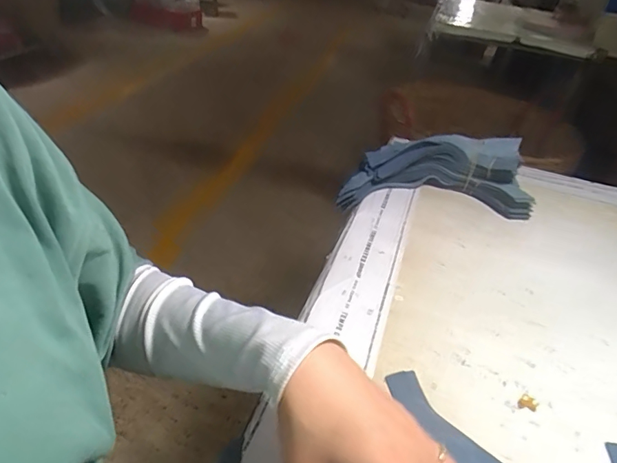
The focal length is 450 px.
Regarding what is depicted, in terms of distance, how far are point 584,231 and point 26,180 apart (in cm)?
61.5

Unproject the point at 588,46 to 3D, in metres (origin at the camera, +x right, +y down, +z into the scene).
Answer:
(1.099, -0.726, 1.772)

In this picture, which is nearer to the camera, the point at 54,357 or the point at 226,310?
the point at 54,357

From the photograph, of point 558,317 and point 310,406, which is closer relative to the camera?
point 310,406

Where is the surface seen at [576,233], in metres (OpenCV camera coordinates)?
(0.343, 0.003, 0.578)

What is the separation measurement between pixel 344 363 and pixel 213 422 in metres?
1.097

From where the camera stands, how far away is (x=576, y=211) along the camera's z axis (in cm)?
61.7

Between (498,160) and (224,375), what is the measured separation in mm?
437

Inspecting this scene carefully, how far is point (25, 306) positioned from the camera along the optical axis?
0.193 m

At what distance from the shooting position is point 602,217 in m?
0.599

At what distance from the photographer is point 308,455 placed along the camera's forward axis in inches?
8.97

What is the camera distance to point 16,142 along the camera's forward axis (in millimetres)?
206

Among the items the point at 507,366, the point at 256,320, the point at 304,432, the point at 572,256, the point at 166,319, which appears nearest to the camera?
the point at 304,432

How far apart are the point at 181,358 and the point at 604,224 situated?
55.9cm

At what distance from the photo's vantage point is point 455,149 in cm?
57.4

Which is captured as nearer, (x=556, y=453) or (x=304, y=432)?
(x=304, y=432)

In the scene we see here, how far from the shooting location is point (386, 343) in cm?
38.7

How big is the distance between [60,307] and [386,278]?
0.307 metres

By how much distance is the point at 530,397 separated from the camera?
352 mm

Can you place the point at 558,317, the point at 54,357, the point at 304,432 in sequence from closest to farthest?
the point at 54,357 < the point at 304,432 < the point at 558,317

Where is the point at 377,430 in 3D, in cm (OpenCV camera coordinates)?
(3.5, 10.1, 22.9)

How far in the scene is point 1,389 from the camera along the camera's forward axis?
0.539 ft

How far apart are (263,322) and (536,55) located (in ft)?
6.665
